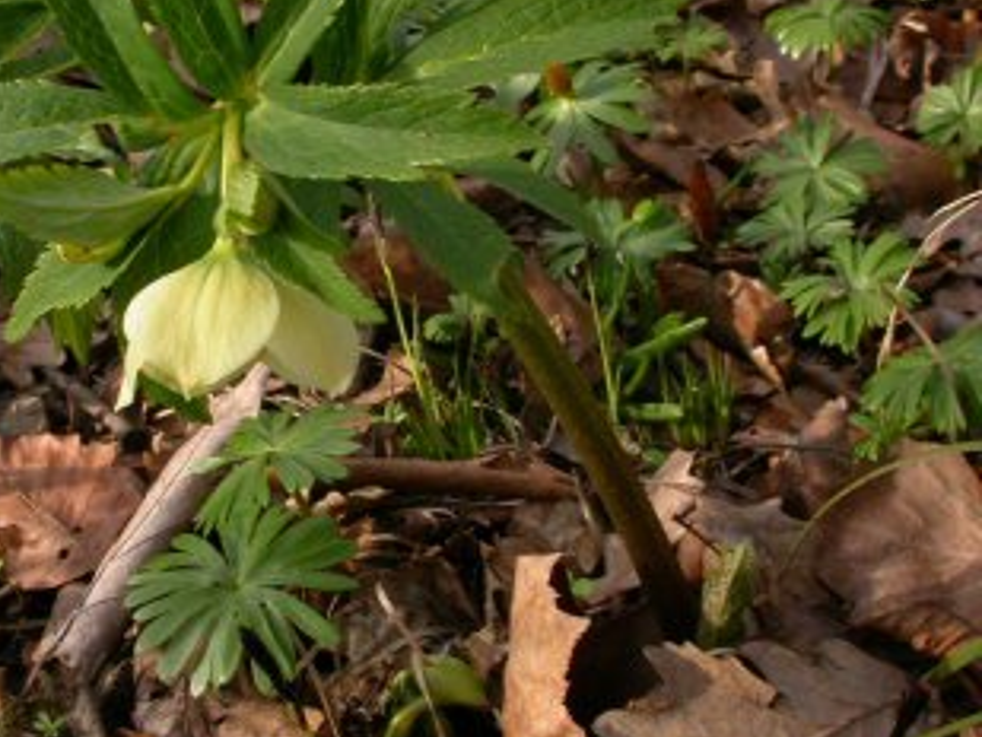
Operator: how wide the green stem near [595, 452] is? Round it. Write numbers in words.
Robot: One centimetre
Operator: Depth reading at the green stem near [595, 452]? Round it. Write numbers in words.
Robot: Sixty-nine centimetres
